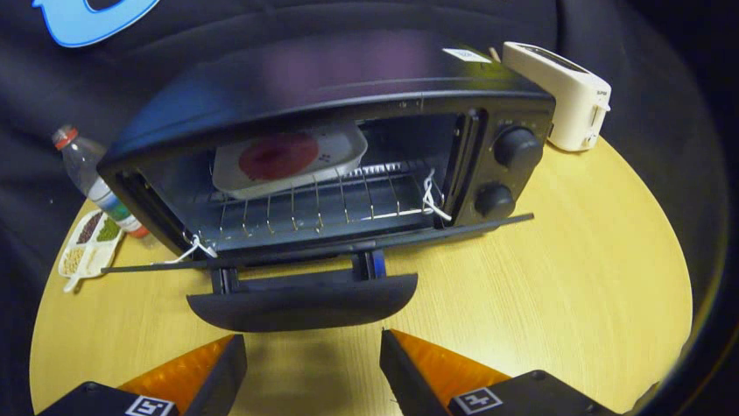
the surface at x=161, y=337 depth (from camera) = 20.1cm
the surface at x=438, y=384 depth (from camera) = 8.7cm
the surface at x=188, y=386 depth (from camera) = 7.2cm
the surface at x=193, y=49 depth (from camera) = 41.9cm
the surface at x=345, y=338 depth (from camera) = 21.9cm
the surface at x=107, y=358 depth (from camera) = 16.8cm
